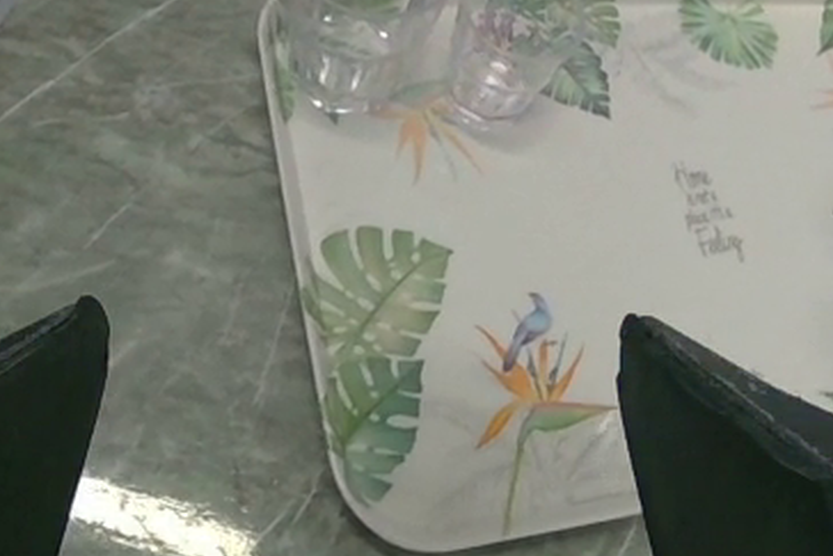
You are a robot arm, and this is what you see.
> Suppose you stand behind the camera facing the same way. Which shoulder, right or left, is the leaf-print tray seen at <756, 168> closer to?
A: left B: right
B
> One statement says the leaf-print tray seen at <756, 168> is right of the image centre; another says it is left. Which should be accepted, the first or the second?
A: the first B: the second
A
